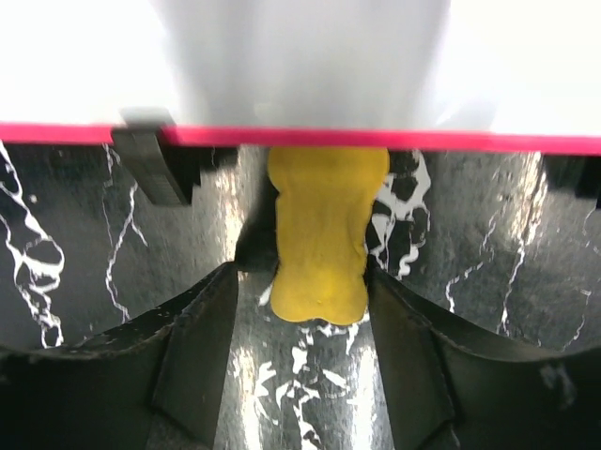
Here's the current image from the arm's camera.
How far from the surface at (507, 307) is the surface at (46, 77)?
approximately 17.5 cm
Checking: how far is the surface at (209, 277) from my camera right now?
approximately 12.7 cm
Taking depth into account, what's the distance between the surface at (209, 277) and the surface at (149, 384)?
approximately 5.7 cm
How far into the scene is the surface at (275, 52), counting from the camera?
approximately 8.2 cm
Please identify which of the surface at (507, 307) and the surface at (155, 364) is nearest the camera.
the surface at (155, 364)
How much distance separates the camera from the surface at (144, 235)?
approximately 15.5 cm
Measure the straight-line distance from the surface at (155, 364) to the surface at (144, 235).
approximately 9.3 cm
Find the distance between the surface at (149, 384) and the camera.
approximately 7.1 cm
